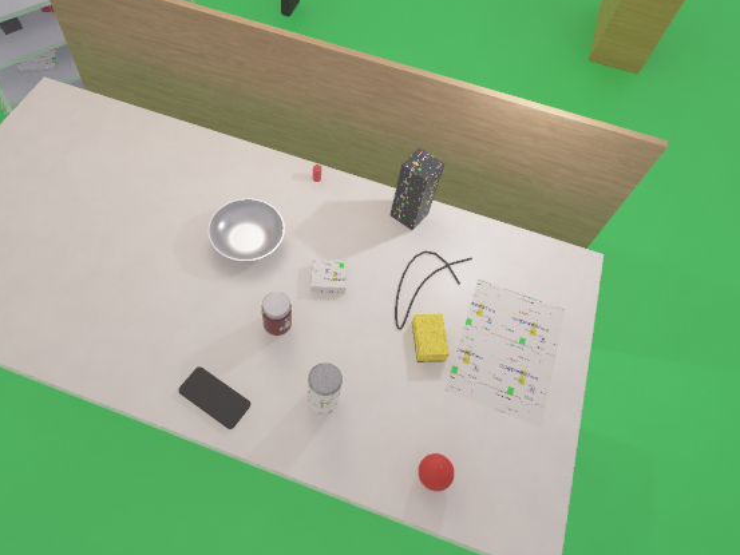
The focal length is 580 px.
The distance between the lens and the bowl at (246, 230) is 1.4 m.
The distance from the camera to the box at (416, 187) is 1.3 m.
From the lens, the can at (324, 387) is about 1.1 m away.
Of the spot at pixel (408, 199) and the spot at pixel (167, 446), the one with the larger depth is the spot at pixel (167, 446).
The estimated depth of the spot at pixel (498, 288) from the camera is 1.4 m.
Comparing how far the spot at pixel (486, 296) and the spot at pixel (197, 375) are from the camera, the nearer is the spot at pixel (197, 375).
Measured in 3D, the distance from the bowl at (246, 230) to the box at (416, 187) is 0.4 m.
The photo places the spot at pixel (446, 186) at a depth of 1.6 m.
